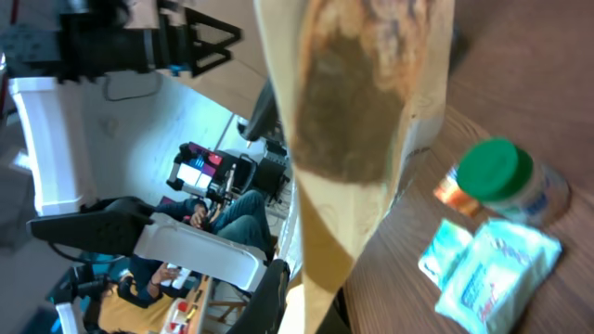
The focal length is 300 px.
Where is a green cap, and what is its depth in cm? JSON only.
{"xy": [496, 165], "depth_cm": 28.9}
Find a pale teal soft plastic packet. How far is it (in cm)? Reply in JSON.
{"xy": [504, 268], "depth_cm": 29.5}
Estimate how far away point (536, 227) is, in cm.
30.6
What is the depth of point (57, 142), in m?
0.383
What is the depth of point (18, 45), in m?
0.349
